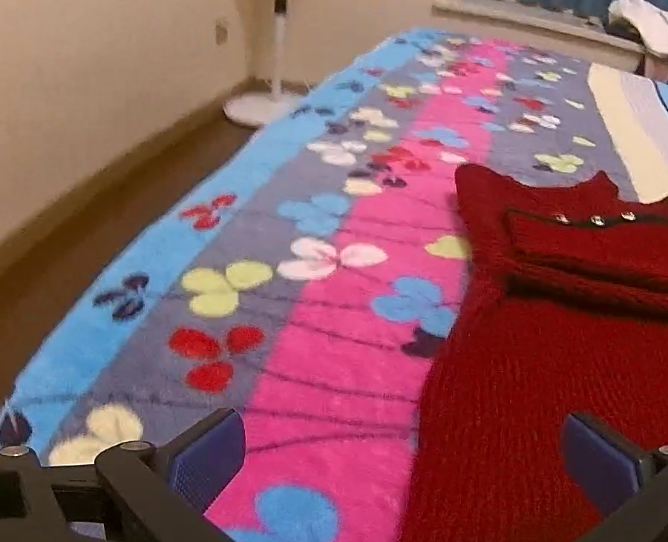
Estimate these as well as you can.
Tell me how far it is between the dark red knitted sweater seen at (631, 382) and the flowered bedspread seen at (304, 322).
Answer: 225 mm
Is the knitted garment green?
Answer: No, the knitted garment is not green.
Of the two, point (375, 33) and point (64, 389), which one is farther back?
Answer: point (375, 33)
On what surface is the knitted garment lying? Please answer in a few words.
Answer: A bed with a colourful floral cover.
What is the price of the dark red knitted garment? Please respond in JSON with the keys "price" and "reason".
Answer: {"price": null, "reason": "The price cannot be determined from the photo."}
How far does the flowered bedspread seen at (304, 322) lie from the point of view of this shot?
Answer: 374 mm
